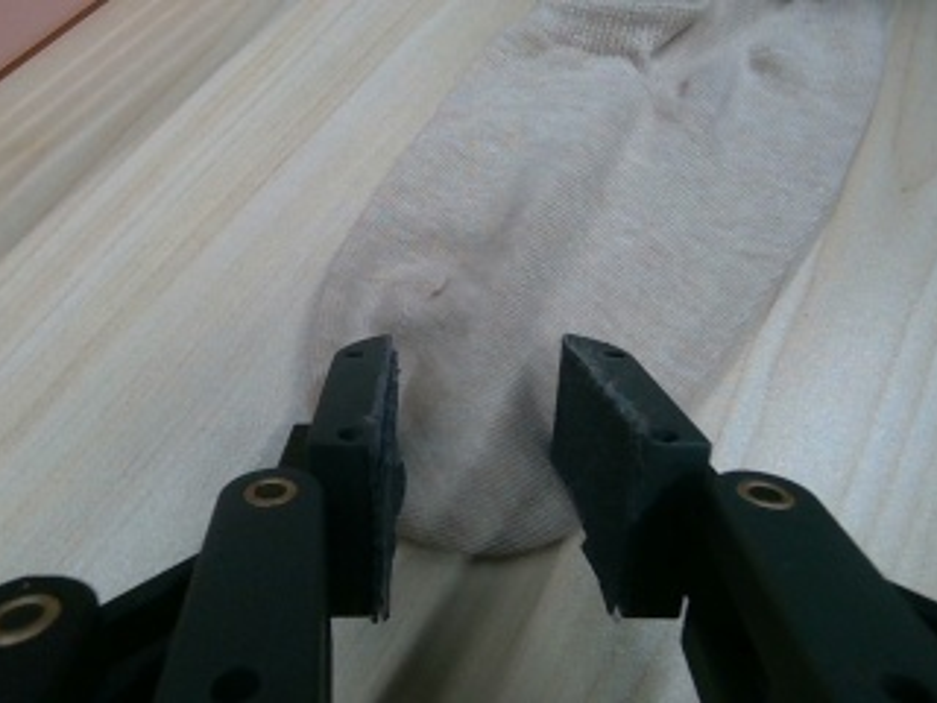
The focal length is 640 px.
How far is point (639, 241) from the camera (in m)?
0.134
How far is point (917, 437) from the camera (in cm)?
11.5
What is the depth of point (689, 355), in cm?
12.2
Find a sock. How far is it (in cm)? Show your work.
Pixel: (592, 265)
Endpoints: (434, 120), (746, 339)
Span in the image = √((746 − 434)² + (339 − 120)²) = 381 px
True span ≈ 8.3 cm
Depth = focal length × true span ÷ span in the image = 640 × 8.3 ÷ 381 = 13.9 cm
